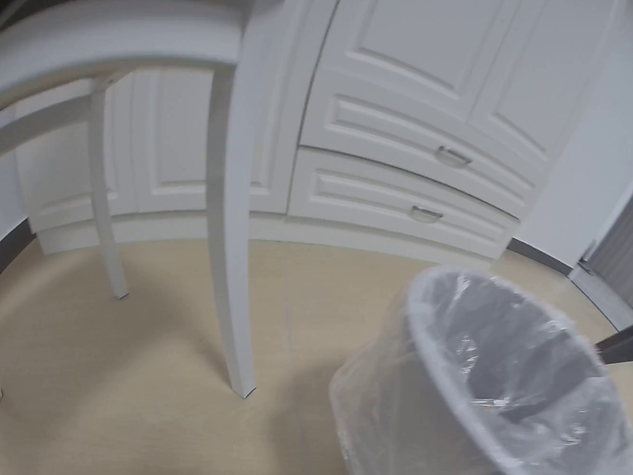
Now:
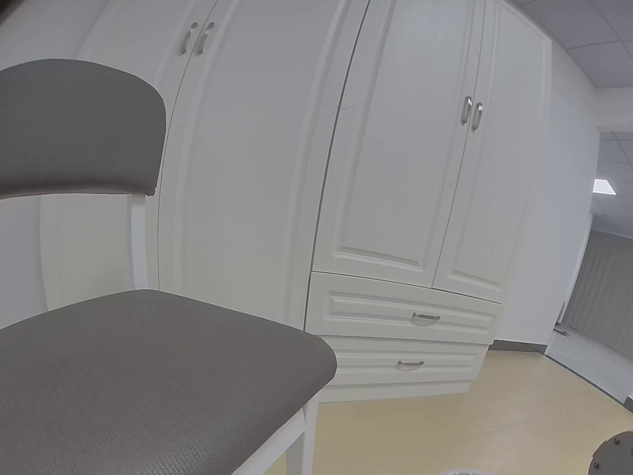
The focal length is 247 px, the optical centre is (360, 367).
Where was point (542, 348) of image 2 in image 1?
[567, 270]
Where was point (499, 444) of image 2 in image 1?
hidden
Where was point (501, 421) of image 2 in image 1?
hidden
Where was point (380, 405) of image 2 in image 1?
[384, 258]
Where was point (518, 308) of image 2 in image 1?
[553, 215]
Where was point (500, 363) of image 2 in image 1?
[522, 266]
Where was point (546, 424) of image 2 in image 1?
hidden
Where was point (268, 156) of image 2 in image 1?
out of view
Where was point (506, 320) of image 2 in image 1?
[538, 224]
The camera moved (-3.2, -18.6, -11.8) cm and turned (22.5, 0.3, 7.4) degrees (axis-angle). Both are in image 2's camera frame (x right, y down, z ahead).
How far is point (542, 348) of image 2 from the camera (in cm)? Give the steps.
Same point in image 1: (567, 270)
Lens distortion: too large to triangulate
Depth ≈ 215.4 cm
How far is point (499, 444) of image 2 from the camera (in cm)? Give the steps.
Same point in image 1: hidden, so can't triangulate
Depth ≈ 81.9 cm
